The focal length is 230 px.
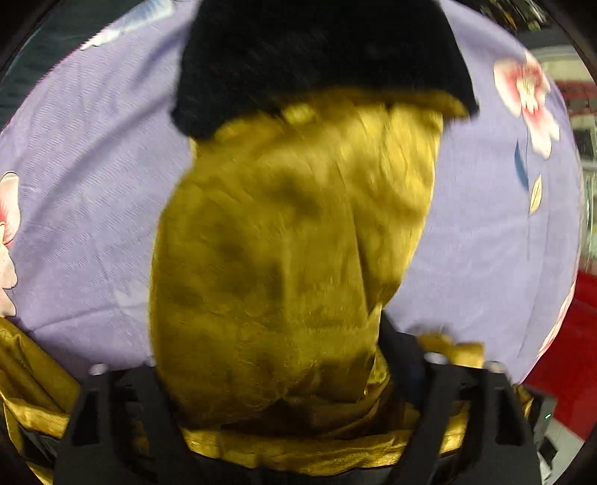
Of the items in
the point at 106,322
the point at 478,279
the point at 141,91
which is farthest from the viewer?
the point at 478,279

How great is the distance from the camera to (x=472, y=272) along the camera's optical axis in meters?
0.12

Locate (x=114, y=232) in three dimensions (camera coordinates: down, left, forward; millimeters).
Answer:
(-8, 80, 76)

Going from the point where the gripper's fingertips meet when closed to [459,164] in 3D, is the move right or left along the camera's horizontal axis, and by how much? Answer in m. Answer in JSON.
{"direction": "right", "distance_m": 0.092}

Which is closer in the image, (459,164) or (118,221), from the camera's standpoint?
(118,221)

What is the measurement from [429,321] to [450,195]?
74 millimetres

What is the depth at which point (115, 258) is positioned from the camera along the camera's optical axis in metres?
0.08

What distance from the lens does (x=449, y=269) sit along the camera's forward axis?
11.1 cm

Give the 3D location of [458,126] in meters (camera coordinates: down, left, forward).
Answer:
(-0.073, -0.094, 0.095)

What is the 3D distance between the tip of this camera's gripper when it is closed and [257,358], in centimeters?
4.6

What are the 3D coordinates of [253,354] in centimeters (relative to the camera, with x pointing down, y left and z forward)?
(4.4, 1.9, 8.9)

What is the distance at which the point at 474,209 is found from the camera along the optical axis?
10.9 cm

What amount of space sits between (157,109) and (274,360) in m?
0.12

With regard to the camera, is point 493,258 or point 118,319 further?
point 493,258

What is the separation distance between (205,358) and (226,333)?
16 millimetres

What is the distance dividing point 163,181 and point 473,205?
16.1 cm

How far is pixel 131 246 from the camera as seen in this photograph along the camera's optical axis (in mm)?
80

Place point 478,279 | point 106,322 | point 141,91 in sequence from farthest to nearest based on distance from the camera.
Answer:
point 478,279 > point 106,322 > point 141,91

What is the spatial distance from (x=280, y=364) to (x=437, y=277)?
3.68 inches

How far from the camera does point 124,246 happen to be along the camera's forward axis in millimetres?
79

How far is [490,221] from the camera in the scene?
0.377ft

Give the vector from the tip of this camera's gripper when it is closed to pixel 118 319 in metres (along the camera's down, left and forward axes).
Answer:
(0.001, 0.093, -0.043)

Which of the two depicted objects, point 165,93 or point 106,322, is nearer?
point 165,93

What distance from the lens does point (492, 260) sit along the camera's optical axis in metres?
0.12

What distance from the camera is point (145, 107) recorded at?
0.06 m

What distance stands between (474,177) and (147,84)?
6.96 inches
